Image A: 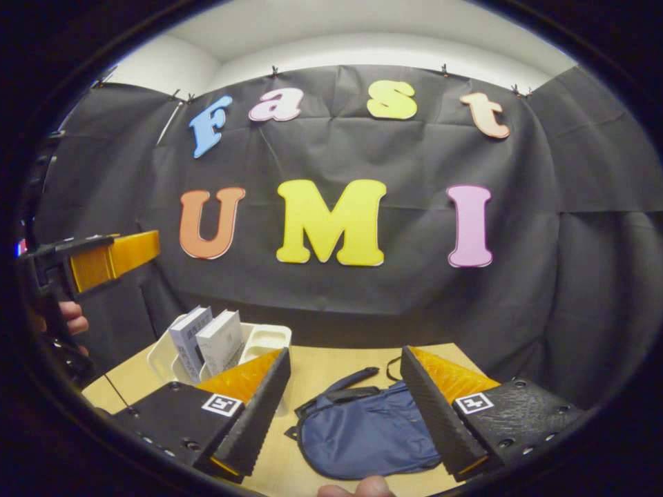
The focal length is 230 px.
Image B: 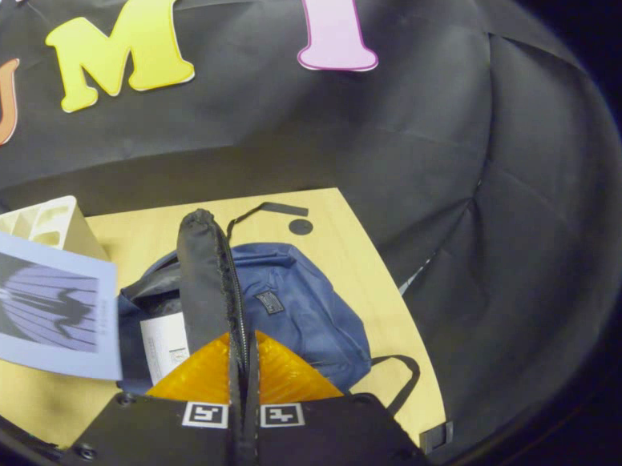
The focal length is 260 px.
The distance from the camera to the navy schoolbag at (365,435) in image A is 30.1 cm.
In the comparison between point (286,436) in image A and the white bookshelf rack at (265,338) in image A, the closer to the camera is point (286,436) in image A.
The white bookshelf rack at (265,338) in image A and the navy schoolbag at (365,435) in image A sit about 36.7 cm from each other.
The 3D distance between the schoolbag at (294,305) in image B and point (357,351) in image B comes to 12.7 cm.
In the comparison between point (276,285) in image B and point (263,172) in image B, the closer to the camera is point (276,285) in image B.
